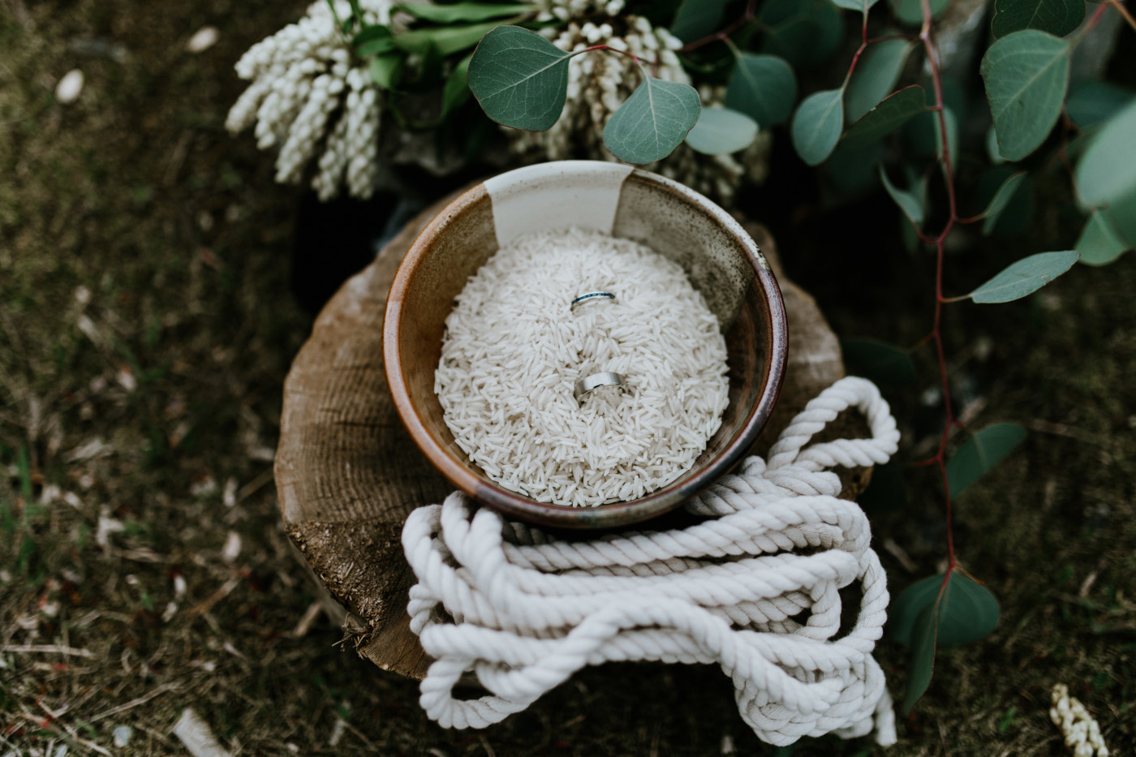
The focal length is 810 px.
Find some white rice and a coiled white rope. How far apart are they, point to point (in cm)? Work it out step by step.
White rice: pixel (568, 346), depth ≈ 35.8 cm
Coiled white rope: pixel (675, 592), depth ≈ 31.8 cm
Difference across the image ≈ 10.7 cm
Depth difference = 35.8 - 31.8 = 4.0 cm
Total distance = sqrt(difference across the image^2 + depth difference^2) = sqrt(10.7^2 + 4.0^2) = 11.4 cm
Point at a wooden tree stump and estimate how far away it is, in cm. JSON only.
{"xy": [389, 470], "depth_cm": 37.7}
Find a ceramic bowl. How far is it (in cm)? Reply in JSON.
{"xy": [621, 218], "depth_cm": 39.3}
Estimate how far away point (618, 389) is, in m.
0.360
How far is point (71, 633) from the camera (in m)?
0.440
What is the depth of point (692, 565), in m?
0.337
